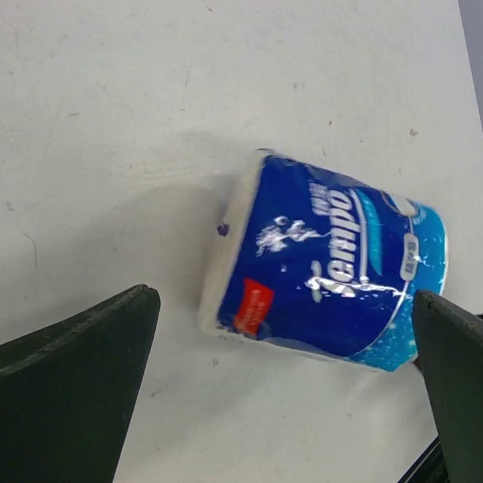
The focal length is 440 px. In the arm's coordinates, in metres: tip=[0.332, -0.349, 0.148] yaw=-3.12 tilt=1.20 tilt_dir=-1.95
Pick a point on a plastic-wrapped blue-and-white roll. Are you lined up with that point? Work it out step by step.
Plastic-wrapped blue-and-white roll: at (330, 247)
Going straight down, the gripper lands at: (122, 300)
Offset right in the image: about 0.048 m
Offset up in the image: about 0.024 m
Image right, in the arm's axes = (cos(yaw), sin(yaw)) = (cos(-3.12), sin(-3.12)) = (-1.000, -0.022)
Image up, in the arm's axes = (-sin(yaw), cos(yaw)) = (0.022, -1.000)
Move = offset right * image right + offset up * image up = 0.048 * (-1.000, -0.022) + 0.024 * (0.022, -1.000) = (-0.047, -0.025) m
Goal = tip + move = (0.332, -0.349) + (-0.047, -0.025) = (0.285, -0.374) m
Distance to move = sqrt((-0.047)^2 + (-0.025)^2) = 0.053 m
Lined up (within 0.02 m)? 0.053 >= 0.02, so no
